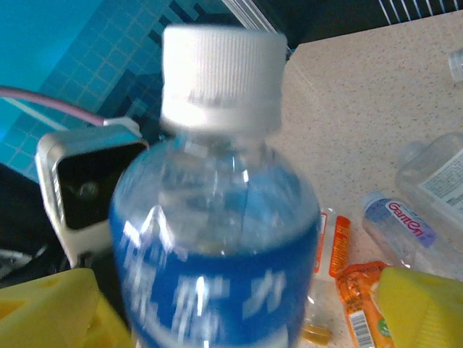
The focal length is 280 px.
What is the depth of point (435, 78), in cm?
40.8
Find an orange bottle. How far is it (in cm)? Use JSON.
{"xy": [362, 305], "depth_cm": 27.0}
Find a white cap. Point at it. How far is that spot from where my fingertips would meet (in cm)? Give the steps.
Where the fingertips would meet: pixel (236, 282), depth: about 9.3 cm
White cap: pixel (221, 76), depth: about 5.9 cm
Forward = object depth - fingertip depth = 5.9 - 9.3 = -3.4 cm
Right of the fingertips: about -0.4 cm
Down from the fingertips: about -5.5 cm
Total distance = sqrt(forward^2 + right^2 + down^2) = sqrt((-3.4)^2 + (-0.4)^2 + (-5.5)^2) = 6.5 cm
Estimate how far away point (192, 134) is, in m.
0.065
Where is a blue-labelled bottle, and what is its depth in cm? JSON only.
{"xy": [401, 221], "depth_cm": 29.2}
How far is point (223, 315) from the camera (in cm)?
6.3
